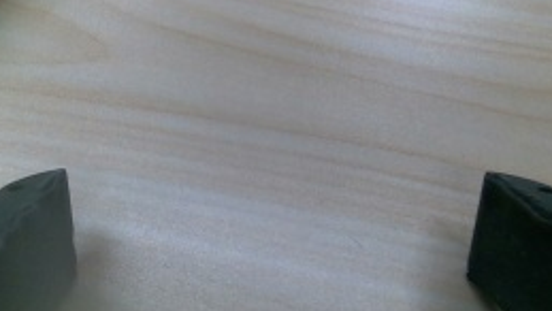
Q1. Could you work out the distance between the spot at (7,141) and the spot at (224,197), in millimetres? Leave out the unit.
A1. 56

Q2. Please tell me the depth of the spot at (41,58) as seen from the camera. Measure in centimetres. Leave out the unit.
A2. 12

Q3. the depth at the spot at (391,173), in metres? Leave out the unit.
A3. 0.11

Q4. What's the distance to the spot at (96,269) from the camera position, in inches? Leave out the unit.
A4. 4

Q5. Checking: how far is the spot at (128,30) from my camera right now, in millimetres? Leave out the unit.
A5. 130

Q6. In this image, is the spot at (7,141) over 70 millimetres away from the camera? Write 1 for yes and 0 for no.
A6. 1

